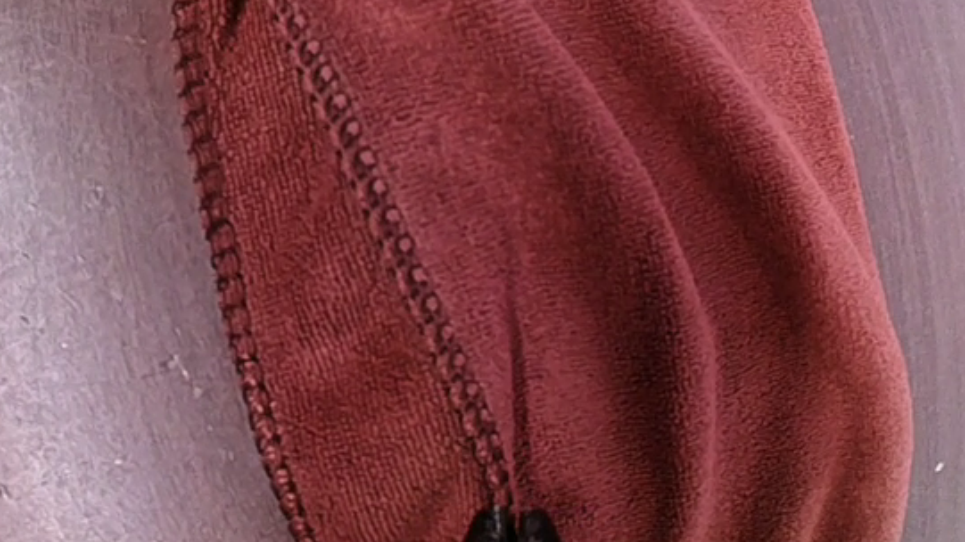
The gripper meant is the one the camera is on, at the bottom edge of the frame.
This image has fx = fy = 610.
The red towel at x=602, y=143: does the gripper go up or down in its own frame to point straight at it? Move up.
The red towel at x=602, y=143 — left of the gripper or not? no
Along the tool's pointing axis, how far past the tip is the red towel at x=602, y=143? The red towel at x=602, y=143 is 0.039 m ahead.
